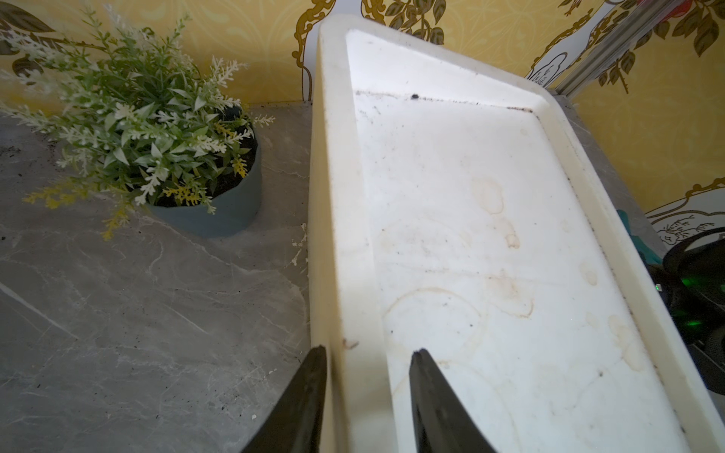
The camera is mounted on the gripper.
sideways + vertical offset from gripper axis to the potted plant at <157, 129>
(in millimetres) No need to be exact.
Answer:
Left: 155 millimetres and up: 59 millimetres.
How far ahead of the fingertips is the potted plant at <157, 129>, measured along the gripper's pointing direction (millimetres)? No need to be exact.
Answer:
Approx. 134 millimetres.
